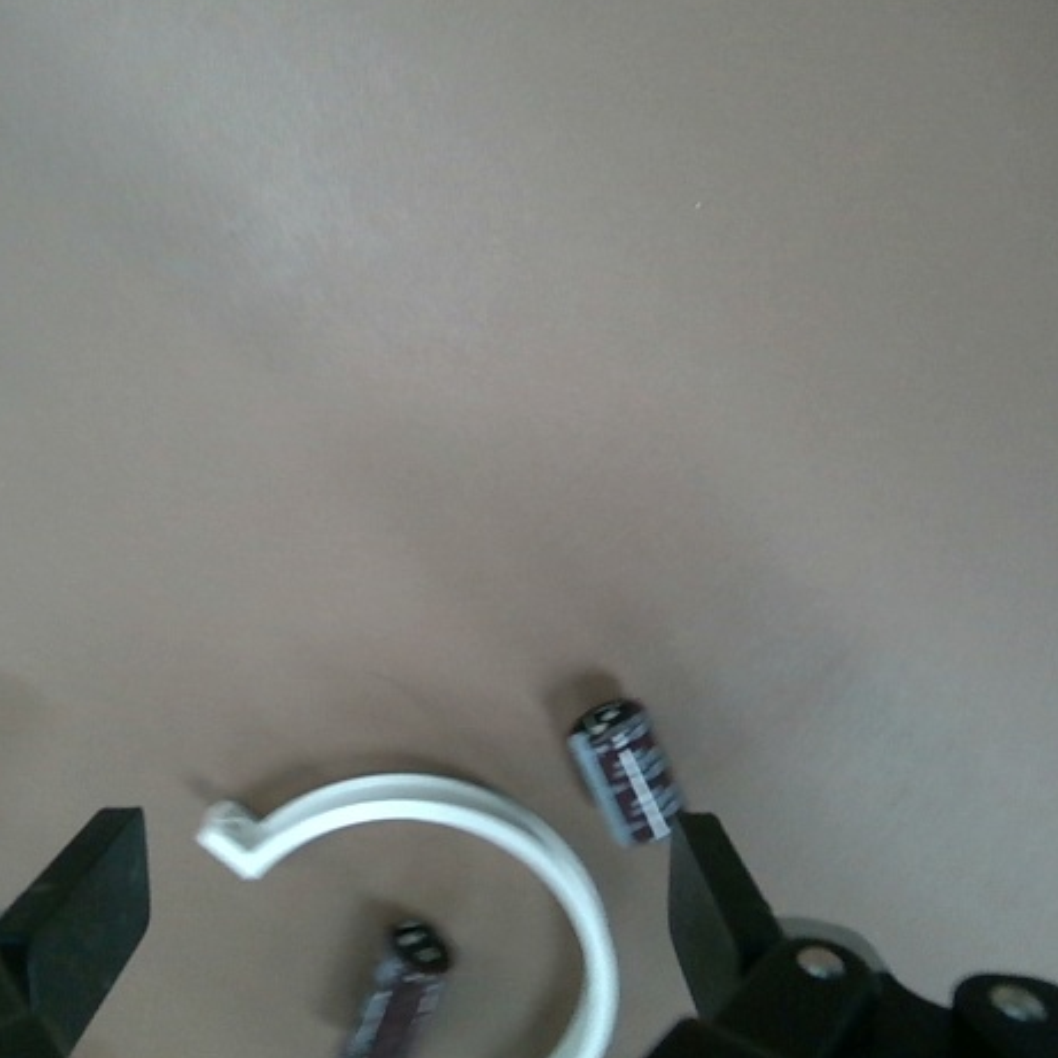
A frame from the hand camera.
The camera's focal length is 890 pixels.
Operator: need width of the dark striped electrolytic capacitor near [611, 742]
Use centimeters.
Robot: 2.9
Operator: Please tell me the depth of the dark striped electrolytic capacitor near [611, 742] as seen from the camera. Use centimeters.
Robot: 32.4
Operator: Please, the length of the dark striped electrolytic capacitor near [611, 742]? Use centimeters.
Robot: 5.3
